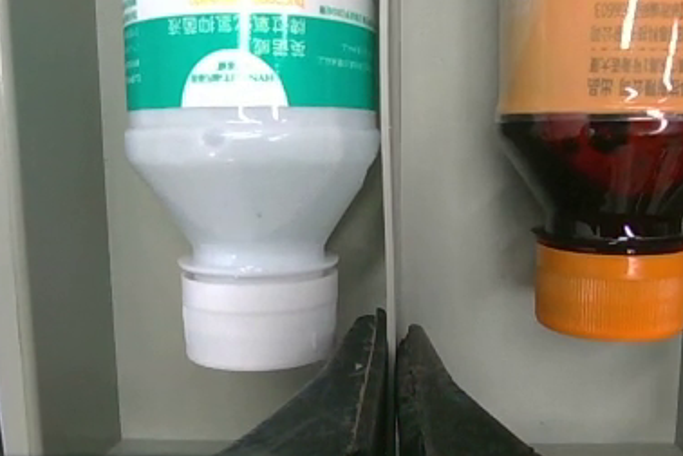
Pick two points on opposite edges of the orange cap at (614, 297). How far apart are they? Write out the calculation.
True size: about 1.5 cm
Edge pixels: (614, 339), (615, 255)
Size in pixels = sqrt((615 - 614)^2 + (339 - 255)^2) = 84 px
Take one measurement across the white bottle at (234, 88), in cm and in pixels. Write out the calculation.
True size: about 4.3 cm
Edge pixels: (129, 91), (375, 86)
Size in pixels = sqrt((375 - 129)^2 + (91 - 86)^2) = 246 px
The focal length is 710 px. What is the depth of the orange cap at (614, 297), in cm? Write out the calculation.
Depth = focal length * true size / size in pixels = 710 * 1.5 / 84 = 12.7 cm
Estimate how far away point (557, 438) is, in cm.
16.9
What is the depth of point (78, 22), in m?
0.14
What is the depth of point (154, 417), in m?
0.17
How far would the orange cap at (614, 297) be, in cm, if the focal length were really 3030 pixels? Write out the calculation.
Depth = focal length * true size / size in pixels = 3030 * 1.5 / 84 = 54.1 cm
